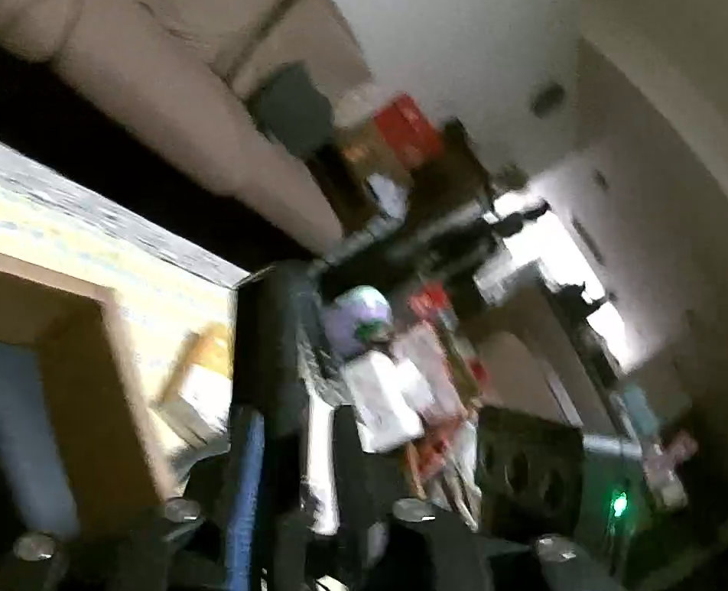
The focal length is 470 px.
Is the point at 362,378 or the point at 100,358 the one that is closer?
the point at 100,358

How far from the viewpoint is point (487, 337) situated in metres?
2.201

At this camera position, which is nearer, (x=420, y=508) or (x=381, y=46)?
(x=420, y=508)

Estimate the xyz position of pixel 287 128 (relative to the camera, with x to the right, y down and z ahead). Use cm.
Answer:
(-25.9, -58.9, 157.6)

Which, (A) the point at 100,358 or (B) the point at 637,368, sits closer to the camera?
(A) the point at 100,358

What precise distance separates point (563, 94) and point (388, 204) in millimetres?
1926

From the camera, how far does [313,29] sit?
1452mm

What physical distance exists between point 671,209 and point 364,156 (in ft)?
8.357

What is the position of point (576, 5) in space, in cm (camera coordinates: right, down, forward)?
(139.7, -178.5, 233.7)

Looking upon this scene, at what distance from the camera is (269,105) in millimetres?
1471

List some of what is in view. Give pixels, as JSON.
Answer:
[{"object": "phone", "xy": [274, 390]}]

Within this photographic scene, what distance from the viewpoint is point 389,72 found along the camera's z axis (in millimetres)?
2209

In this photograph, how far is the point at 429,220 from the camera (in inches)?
104.75

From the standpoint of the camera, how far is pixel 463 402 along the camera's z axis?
2.798 feet

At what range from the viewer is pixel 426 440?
0.862 metres

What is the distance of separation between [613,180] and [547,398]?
8.148 feet

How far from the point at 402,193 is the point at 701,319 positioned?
293.6 centimetres

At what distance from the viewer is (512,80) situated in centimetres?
271.9
